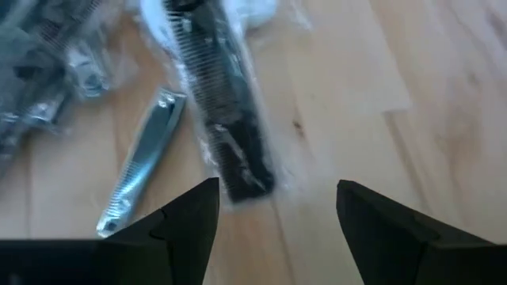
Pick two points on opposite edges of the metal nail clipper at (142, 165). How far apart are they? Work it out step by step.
Physical span ≈ 1.4 cm
Opposite edges: (127, 159), (153, 171)
Span in the image = √((153 - 127)² + (171 - 159)²) = 29 px
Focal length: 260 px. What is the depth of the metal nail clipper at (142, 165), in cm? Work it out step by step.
Depth = focal length × physical span / span in the image = 260 × 1.4 / 29 = 12.6 cm
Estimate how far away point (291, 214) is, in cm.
13.6
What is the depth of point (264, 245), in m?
0.13
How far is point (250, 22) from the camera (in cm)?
15.1
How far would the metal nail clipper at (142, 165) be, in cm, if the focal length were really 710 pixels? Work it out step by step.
Depth = focal length × physical span / span in the image = 710 × 1.4 / 29 = 34.3 cm
